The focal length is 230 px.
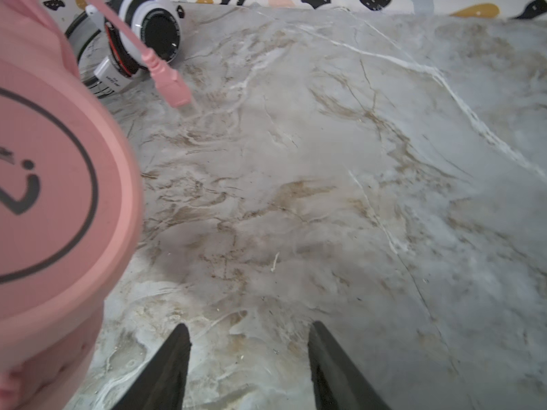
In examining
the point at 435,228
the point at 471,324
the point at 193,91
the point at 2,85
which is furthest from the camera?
the point at 193,91

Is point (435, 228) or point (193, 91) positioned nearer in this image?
point (435, 228)

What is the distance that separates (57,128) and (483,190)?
301 mm

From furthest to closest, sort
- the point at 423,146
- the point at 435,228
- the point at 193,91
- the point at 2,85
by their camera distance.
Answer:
the point at 193,91 → the point at 423,146 → the point at 435,228 → the point at 2,85

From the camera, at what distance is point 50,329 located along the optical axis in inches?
2.41

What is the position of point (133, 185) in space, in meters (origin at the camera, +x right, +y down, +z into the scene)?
(-0.055, -0.007, 0.084)

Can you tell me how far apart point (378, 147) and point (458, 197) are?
82 mm

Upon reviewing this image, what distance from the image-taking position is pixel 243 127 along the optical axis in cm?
29.6

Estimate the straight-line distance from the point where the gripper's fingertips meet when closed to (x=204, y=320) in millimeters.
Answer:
124

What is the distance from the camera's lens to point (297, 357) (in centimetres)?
18.2

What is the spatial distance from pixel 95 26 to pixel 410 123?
21.33 inches

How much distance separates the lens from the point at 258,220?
0.236 meters

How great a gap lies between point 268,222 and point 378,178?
0.117m

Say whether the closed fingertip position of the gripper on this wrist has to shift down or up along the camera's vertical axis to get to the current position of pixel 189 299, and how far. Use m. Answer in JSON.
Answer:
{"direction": "down", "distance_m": 0.033}

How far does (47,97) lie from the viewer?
67 mm

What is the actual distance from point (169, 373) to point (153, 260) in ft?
0.606

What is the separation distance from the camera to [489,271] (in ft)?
0.647

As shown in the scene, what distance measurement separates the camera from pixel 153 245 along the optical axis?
9.25 inches

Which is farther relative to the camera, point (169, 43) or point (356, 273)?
point (169, 43)

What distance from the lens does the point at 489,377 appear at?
170 millimetres

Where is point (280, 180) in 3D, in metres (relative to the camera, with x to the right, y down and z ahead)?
(0.006, -0.025, 0.254)

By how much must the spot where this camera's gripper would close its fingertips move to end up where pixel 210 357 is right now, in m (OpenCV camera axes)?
(-0.041, 0.068, 0.092)

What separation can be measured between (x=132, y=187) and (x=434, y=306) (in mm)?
219

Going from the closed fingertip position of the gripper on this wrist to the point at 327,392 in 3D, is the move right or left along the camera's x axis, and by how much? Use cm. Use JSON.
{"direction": "right", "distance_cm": 2.9}

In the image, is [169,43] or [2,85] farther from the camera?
[169,43]

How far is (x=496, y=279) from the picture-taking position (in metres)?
0.195

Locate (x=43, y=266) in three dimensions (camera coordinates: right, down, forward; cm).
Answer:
(-6.7, 1.7, 6.0)
